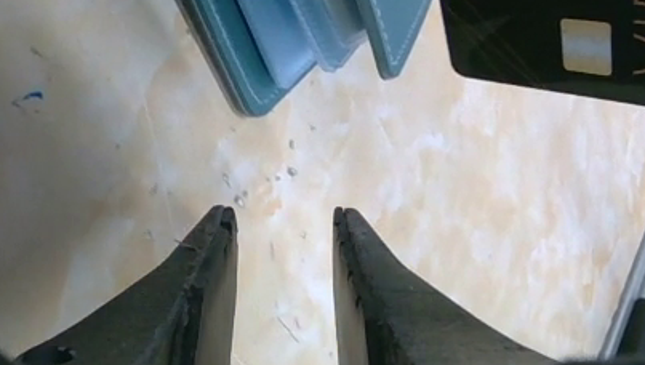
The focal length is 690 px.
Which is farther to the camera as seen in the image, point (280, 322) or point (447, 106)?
point (447, 106)

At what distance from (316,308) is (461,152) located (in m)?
0.096

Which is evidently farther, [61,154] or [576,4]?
[61,154]

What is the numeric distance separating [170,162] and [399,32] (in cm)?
6.3

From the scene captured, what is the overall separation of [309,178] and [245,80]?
39 mm

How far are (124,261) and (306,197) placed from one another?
62 mm

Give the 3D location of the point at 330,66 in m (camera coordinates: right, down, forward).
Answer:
(0.002, -0.029, 0.173)

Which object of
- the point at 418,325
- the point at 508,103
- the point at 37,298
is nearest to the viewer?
the point at 418,325

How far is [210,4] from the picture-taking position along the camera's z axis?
0.526 ft

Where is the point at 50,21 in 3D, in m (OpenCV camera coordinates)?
(-0.056, -0.033, 0.136)

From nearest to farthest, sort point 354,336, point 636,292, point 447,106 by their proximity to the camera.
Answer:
1. point 354,336
2. point 447,106
3. point 636,292

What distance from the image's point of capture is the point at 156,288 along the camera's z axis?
0.319ft

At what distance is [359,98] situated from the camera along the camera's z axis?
0.708 feet

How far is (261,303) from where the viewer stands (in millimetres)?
184

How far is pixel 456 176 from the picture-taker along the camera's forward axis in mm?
262

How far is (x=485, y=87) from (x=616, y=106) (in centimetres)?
16.0

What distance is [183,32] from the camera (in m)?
0.162

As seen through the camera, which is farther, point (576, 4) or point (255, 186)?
point (255, 186)

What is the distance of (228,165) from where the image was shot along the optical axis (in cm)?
17.4

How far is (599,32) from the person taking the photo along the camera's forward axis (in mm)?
117

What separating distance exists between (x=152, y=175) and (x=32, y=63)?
0.121 ft

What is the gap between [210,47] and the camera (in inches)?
6.64

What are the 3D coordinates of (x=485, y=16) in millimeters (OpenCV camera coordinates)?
(30, -31, 128)
